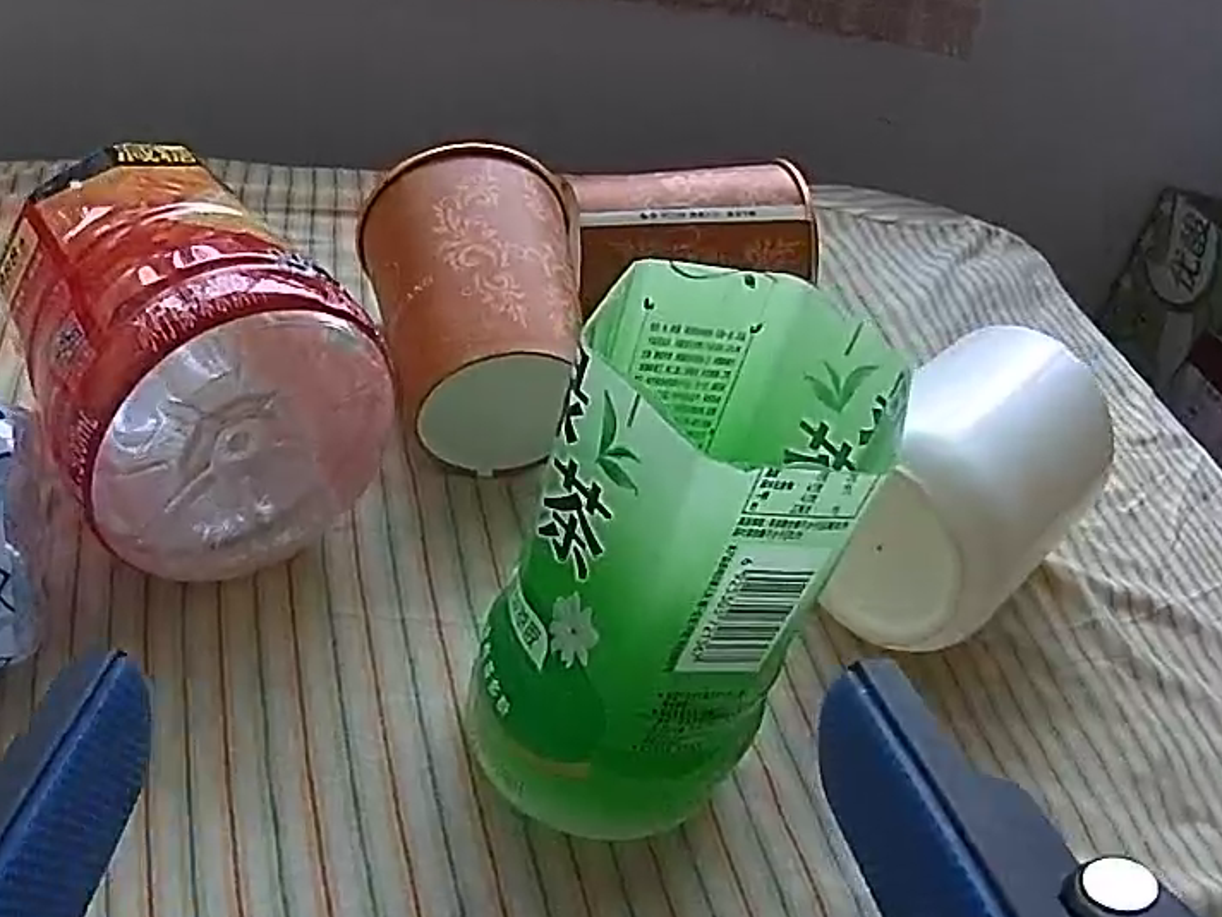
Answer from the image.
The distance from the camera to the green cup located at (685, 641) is 18.2 cm.
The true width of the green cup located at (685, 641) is 5.3 cm.
